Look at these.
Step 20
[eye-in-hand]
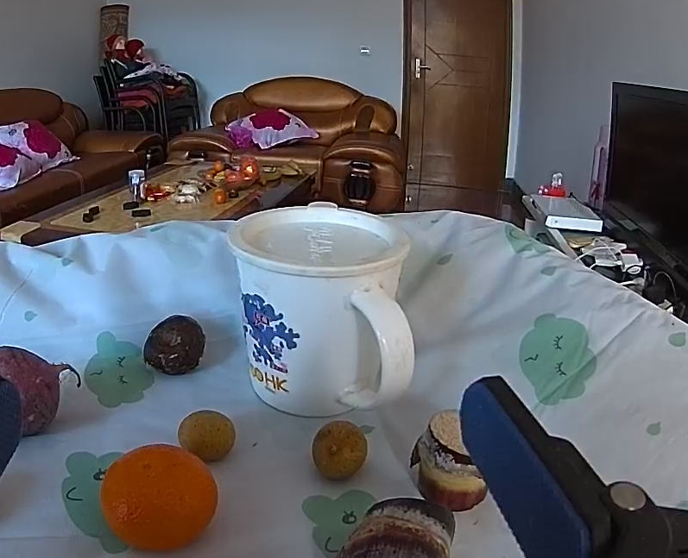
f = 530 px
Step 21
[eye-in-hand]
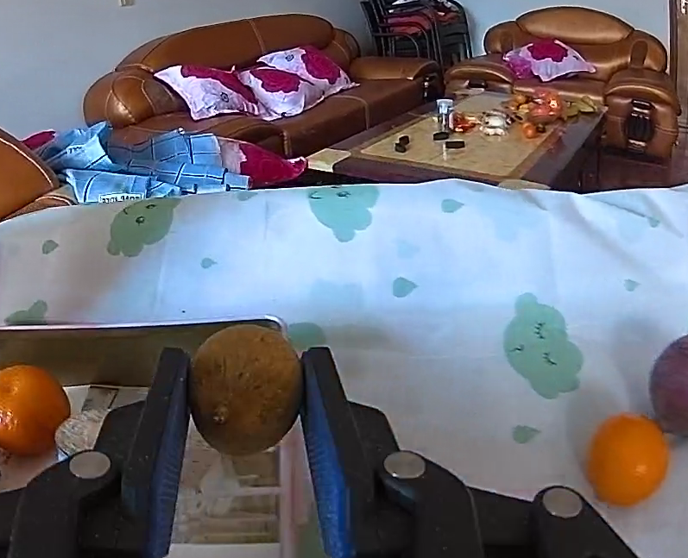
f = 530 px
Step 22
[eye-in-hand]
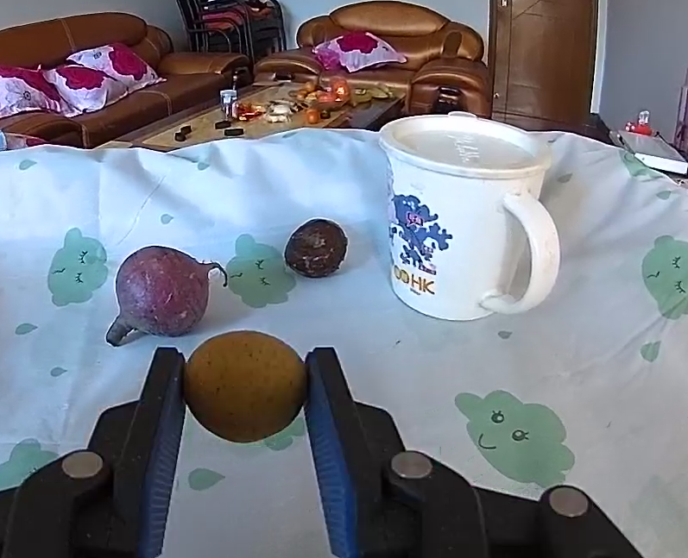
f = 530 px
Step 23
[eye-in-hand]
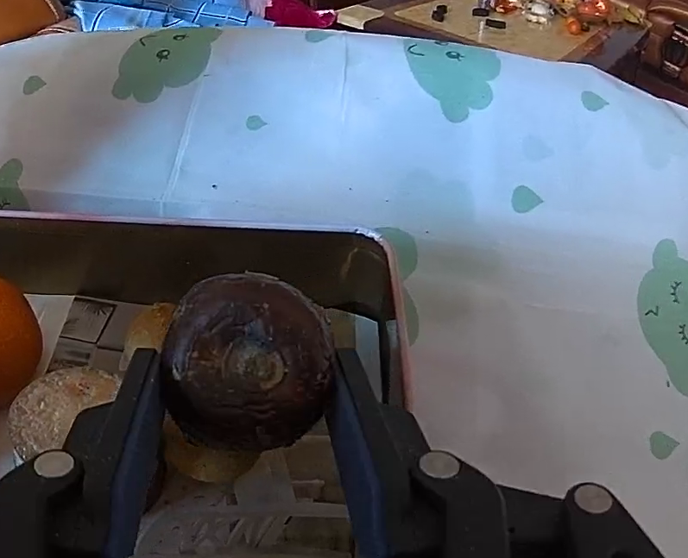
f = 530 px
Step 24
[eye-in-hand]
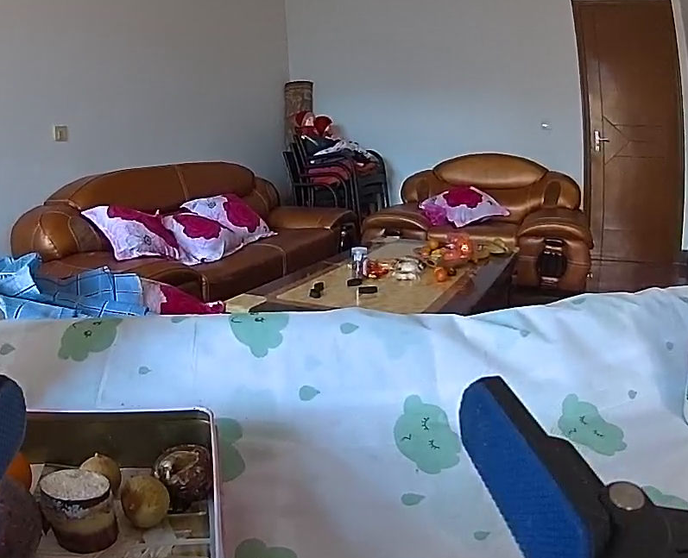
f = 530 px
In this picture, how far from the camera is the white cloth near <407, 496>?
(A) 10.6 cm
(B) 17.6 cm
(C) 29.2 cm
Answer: (C)
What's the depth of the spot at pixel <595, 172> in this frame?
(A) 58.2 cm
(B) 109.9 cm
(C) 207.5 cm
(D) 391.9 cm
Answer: (D)
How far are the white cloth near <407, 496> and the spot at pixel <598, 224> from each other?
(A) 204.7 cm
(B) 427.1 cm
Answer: (B)
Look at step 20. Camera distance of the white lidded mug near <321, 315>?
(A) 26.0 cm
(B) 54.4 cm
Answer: (A)
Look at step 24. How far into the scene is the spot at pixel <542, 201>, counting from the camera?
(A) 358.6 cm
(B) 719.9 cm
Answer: (A)
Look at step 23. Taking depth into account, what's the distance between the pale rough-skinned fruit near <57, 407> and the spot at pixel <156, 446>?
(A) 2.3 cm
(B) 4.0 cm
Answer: (B)
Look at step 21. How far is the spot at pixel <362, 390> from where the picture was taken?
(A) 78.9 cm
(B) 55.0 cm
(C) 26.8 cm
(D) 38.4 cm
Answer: (C)
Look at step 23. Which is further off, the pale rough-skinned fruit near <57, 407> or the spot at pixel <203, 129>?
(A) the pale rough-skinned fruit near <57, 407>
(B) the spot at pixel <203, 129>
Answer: (B)
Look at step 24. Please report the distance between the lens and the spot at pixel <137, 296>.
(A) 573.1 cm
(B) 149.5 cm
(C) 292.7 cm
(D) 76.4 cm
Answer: (B)
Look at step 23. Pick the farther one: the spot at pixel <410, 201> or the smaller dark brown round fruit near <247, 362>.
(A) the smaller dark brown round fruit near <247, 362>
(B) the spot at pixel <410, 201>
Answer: (B)
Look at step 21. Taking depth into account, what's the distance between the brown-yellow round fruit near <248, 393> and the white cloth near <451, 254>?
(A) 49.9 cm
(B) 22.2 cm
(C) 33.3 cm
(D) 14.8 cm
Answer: (B)
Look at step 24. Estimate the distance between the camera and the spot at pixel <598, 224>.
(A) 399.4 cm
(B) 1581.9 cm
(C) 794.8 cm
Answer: (A)
